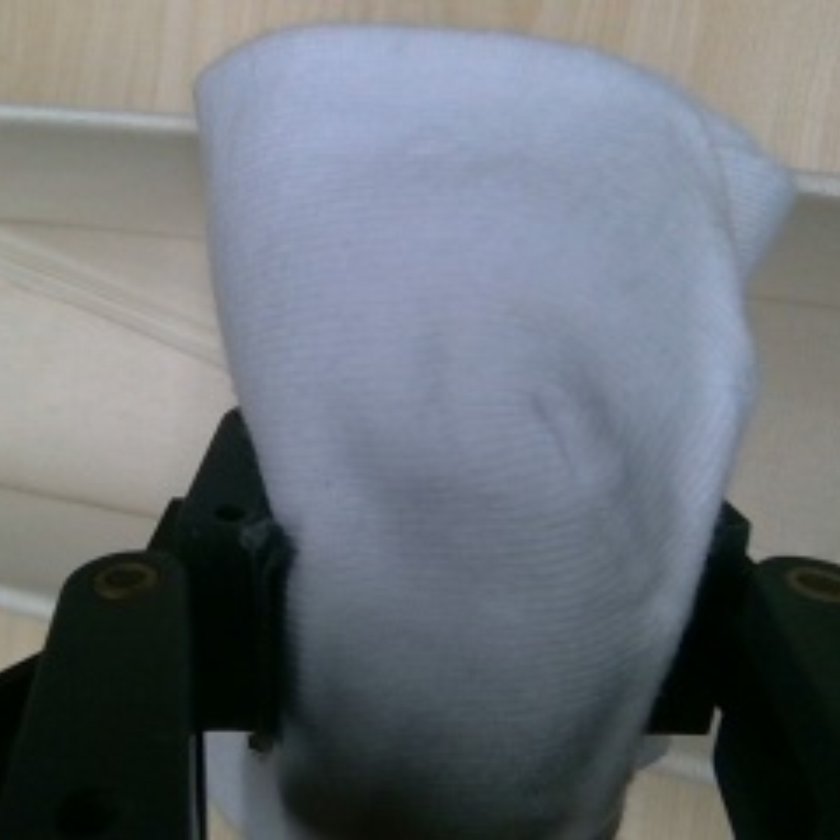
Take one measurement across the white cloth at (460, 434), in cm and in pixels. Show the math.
Actual size: about 5.0 cm
Endpoints: (253, 434), (736, 434)
Apparent size = 736 - 253 = 483 px
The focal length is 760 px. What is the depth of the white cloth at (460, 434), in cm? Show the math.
Distance = focal length * actual size / apparent size = 760 * 5.0 / 483 = 7.9 cm
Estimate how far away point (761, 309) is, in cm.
21.1
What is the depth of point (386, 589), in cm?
7.5
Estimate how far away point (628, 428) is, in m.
0.074
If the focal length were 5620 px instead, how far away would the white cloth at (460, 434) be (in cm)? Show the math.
Distance = focal length * actual size / apparent size = 5620 * 5.0 / 483 = 58.2 cm
